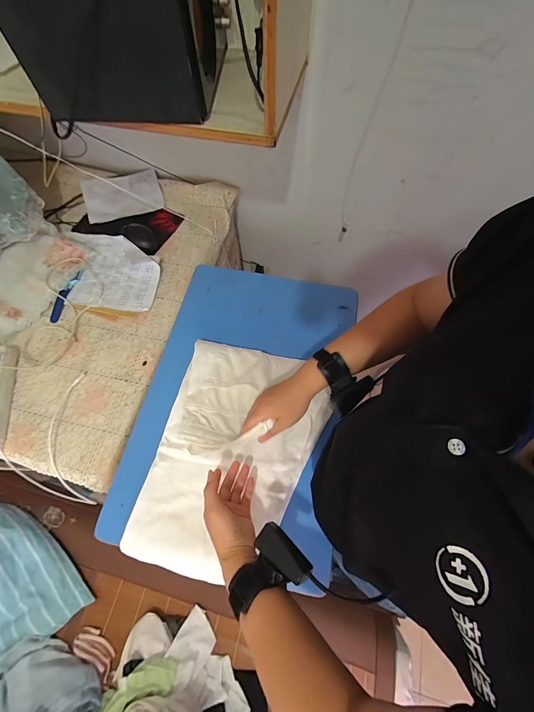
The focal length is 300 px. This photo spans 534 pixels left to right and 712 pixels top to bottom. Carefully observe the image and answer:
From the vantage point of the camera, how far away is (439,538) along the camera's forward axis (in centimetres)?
18.4

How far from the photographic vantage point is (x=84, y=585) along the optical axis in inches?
29.47

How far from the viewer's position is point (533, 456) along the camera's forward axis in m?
0.17

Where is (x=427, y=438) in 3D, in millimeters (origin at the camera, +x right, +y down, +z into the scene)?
(112, 58, 207)

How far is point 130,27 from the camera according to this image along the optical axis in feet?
1.24

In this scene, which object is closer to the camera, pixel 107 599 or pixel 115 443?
pixel 115 443

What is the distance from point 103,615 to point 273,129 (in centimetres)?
110.9

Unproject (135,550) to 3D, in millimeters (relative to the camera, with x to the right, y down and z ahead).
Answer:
(-214, 317, 482)

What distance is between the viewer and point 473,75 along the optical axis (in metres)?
0.53

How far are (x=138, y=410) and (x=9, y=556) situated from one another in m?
0.54

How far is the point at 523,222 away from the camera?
0.779ft

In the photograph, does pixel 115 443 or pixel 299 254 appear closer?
pixel 115 443

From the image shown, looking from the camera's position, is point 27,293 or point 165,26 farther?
point 27,293

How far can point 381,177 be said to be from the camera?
74.3cm

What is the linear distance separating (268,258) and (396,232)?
0.45m

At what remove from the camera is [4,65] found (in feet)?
1.70

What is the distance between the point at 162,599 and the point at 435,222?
1239 millimetres

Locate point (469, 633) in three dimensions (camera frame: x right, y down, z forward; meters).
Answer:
(0.104, 0.142, 0.152)

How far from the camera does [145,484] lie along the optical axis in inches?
20.24

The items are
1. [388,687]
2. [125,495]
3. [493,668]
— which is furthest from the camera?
[388,687]

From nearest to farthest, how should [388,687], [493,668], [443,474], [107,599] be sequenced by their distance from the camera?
1. [493,668]
2. [443,474]
3. [388,687]
4. [107,599]

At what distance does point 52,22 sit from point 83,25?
0.127ft

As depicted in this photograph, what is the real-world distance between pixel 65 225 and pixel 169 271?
339 millimetres
